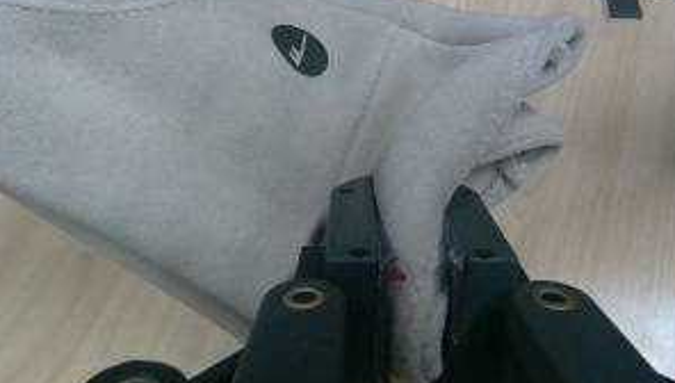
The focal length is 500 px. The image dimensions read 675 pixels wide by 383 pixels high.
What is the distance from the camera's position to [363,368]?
0.080 metres

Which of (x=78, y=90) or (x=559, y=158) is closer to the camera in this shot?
(x=78, y=90)

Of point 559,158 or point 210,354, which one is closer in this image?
point 210,354

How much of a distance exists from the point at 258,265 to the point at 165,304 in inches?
6.61

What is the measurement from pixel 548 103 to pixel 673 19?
4.68 inches

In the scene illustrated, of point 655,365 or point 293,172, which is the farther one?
point 655,365

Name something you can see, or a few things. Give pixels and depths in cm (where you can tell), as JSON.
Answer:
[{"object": "glove", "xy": [119, 126], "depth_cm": 13.4}, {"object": "small black oval label", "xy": [297, 49]}]

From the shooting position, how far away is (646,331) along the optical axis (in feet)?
0.758

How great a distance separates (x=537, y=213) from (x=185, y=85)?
0.667ft

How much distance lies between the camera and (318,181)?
141 millimetres

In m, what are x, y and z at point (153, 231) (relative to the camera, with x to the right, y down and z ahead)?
(-0.045, 0.010, 0.123)

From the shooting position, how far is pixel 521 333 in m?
0.068

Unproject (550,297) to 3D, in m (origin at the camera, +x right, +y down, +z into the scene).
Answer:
(0.032, 0.016, 0.073)

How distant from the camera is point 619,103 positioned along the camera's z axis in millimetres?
302

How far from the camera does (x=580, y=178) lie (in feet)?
0.914

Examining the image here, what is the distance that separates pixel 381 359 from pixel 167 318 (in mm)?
211

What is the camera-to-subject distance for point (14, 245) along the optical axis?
302 millimetres

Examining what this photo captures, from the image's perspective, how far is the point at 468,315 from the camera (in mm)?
78
